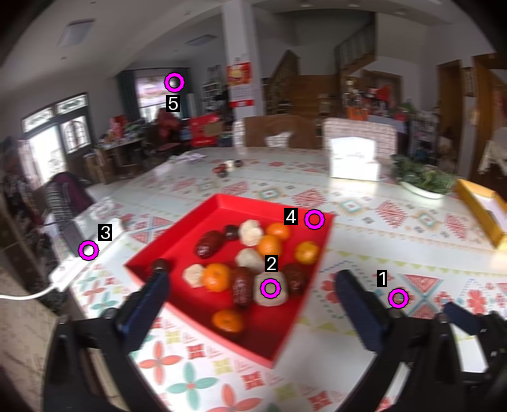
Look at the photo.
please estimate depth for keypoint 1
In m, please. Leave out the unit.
0.176
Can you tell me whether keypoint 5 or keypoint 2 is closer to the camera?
keypoint 2
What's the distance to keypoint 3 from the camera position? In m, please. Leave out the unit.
0.282
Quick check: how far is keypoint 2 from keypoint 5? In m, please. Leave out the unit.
7.112
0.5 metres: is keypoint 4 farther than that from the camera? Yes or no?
No.
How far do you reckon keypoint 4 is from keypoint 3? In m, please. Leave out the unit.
0.433
